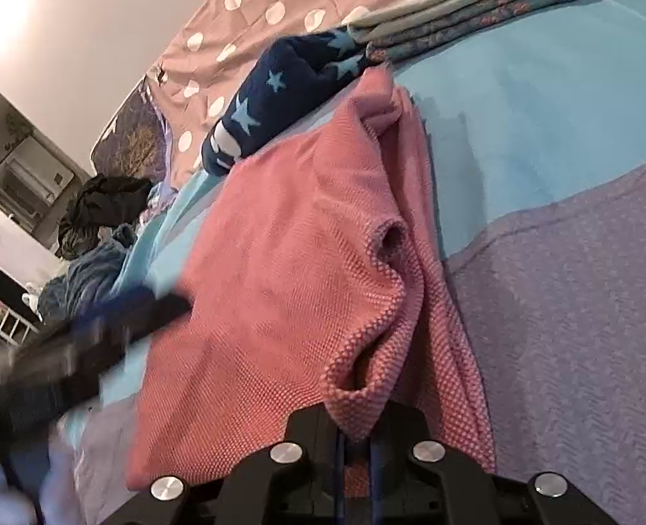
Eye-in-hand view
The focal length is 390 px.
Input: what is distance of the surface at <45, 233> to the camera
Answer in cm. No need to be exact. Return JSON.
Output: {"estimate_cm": 312}
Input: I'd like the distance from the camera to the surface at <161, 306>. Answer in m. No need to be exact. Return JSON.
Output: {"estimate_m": 0.17}
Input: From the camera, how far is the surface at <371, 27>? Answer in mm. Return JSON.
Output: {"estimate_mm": 328}
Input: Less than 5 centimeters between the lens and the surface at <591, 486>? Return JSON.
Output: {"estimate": false}
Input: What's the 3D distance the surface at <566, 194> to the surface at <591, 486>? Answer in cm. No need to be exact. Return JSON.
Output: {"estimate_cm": 11}
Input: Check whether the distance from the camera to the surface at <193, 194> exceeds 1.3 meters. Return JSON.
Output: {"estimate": false}
